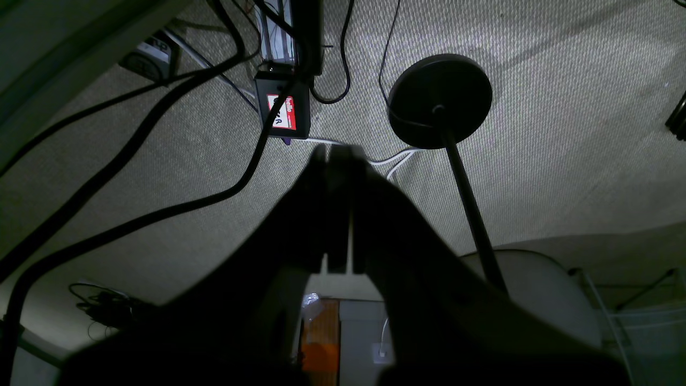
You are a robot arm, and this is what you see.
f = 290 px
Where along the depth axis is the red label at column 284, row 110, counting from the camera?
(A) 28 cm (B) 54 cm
B
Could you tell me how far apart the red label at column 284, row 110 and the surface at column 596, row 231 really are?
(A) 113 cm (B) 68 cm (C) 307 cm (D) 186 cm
A
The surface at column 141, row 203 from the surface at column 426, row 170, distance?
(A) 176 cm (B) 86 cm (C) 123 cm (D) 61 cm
B
